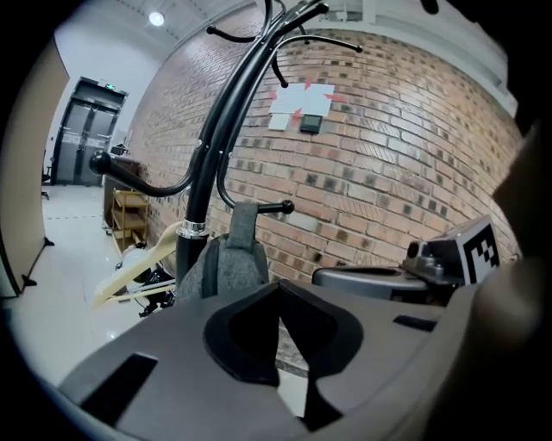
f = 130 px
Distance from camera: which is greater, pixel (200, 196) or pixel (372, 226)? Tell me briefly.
The more distant is pixel (372, 226).
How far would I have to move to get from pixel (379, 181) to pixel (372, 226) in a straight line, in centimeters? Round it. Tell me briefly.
My estimate is 17 centimetres.
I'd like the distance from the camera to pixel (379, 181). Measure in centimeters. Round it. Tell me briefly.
About 41 centimetres from the camera.
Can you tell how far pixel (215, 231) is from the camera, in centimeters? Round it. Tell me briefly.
68 centimetres or so.
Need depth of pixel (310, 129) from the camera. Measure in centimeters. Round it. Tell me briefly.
Maybe 47 centimetres.
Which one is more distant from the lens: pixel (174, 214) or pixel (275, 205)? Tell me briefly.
Pixel (174, 214), by depth.
